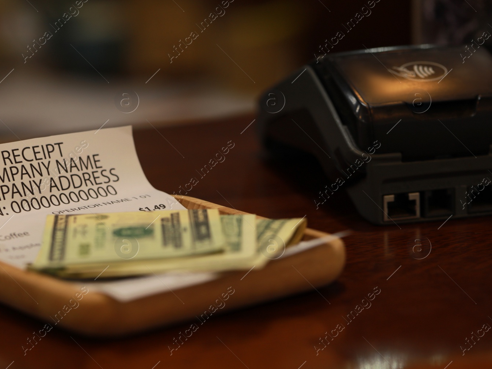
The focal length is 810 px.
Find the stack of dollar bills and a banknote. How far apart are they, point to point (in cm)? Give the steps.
Stack of dollar bills: at (160, 242), depth: about 28.5 cm
Banknote: at (236, 251), depth: about 27.3 cm
Gap in the image plane: about 2.6 cm
Depth gap = 28.5 - 27.3 = 1.2 cm
Distance = sqrt(gap in the image plane^2 + depth gap^2) = sqrt(2.6^2 + 1.2^2) = 2.9 cm
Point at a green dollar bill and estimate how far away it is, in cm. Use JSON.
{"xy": [128, 237], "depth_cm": 29.0}
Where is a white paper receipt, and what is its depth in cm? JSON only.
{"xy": [36, 187], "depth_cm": 35.4}
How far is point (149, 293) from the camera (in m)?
0.255
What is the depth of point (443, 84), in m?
0.392
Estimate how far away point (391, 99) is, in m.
0.380
